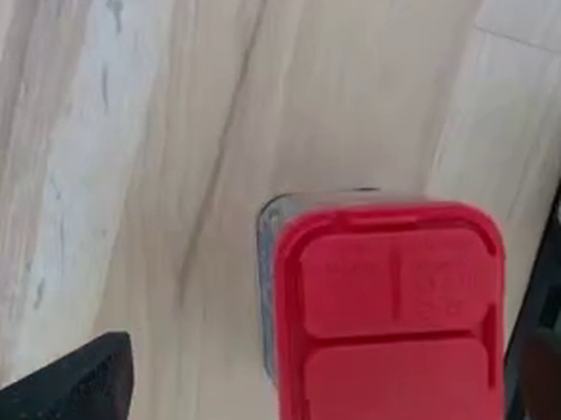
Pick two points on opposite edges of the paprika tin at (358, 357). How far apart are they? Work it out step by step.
Actual size: about 4.8 cm
Opposite edges: (273, 363), (502, 347)
Size in pixels = sqrt((502 - 273)^2 + (363 - 347)^2) = 230 px
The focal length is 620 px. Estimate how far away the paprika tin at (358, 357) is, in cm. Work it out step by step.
Distance from the camera = focal length * actual size / size in pixels = 620 * 4.8 / 230 = 12.9 cm
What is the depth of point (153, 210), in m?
0.199
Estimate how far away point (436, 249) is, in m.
0.124
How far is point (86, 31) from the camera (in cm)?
19.0
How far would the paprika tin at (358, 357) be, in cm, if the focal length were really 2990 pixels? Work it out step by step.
Distance from the camera = focal length * actual size / size in pixels = 2990 * 4.8 / 230 = 62.4 cm
